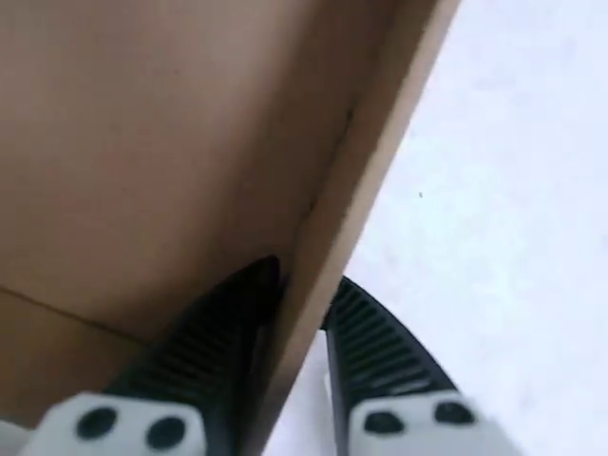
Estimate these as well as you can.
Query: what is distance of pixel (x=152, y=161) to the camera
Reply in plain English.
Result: It's about 13.8 centimeters away.
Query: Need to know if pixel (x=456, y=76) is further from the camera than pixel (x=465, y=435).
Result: yes
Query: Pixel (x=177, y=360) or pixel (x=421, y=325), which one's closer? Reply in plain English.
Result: Pixel (x=177, y=360) is the nearer one.
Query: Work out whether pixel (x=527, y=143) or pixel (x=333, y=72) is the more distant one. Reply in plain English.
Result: pixel (x=527, y=143)
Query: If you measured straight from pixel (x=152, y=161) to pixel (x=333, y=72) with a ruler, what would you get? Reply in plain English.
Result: Estimated: 6.5 centimeters.
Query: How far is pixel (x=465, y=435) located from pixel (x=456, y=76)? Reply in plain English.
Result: Close to 13.3 centimeters.
